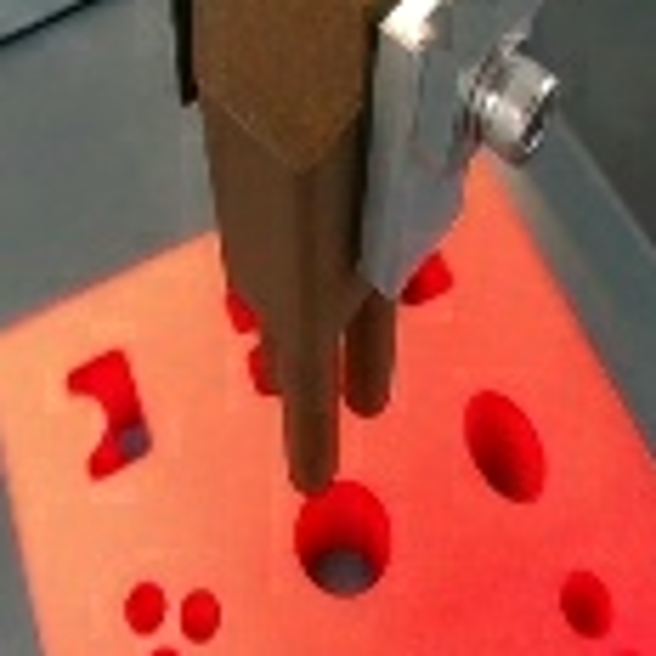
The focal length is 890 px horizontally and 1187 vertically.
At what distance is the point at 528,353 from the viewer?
357 mm

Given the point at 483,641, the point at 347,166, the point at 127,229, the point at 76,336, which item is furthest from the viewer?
the point at 127,229

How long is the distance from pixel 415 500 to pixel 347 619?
0.043 m

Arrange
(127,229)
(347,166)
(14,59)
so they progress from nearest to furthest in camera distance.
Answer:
(347,166) < (127,229) < (14,59)

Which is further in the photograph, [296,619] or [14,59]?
[14,59]

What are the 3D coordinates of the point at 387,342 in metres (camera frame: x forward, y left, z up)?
(0.180, -0.012, -0.002)

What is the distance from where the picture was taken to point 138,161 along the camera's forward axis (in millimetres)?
462

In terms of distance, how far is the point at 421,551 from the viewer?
0.322 metres

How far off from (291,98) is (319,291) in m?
0.026

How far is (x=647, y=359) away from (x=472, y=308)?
3.99 inches

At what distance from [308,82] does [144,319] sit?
0.256 meters

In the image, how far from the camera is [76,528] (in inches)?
12.70

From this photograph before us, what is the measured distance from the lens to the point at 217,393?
34.8 cm

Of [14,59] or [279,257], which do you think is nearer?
[279,257]

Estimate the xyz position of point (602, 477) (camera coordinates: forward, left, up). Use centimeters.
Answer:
(33.5, -10.1, -4.2)

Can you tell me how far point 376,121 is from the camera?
4.72 inches

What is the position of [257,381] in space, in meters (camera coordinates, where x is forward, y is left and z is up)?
(0.357, 0.029, -0.016)

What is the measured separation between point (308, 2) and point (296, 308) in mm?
35

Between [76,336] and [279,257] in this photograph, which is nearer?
[279,257]

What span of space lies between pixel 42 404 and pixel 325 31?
0.256 meters

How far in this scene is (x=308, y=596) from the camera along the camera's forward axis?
31.4cm

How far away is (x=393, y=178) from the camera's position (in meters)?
0.123

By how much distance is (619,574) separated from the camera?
32.0cm
